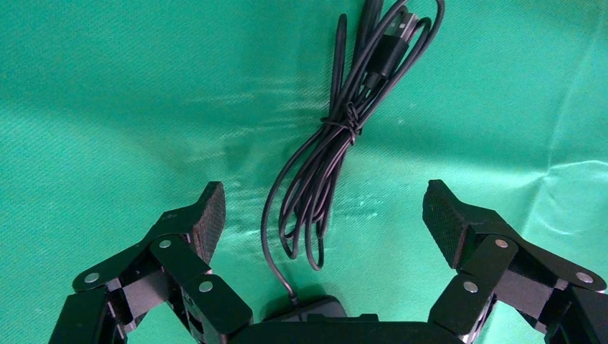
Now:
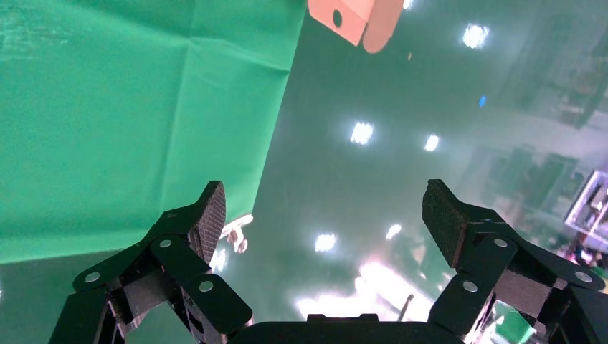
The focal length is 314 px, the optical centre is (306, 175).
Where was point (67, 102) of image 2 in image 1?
hidden
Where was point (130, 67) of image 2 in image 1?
hidden
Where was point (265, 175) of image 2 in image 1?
out of view
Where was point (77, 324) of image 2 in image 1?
on the gripper
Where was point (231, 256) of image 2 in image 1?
out of view
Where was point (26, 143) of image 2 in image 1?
out of view
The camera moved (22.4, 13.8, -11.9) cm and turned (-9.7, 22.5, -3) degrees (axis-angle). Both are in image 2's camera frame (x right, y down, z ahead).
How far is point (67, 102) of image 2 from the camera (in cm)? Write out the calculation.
Same point in image 1: hidden, so can't triangulate
Estimated depth ≈ 33.0 cm
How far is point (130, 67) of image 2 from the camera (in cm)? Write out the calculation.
Same point in image 1: hidden, so can't triangulate
Estimated depth ≈ 35.0 cm
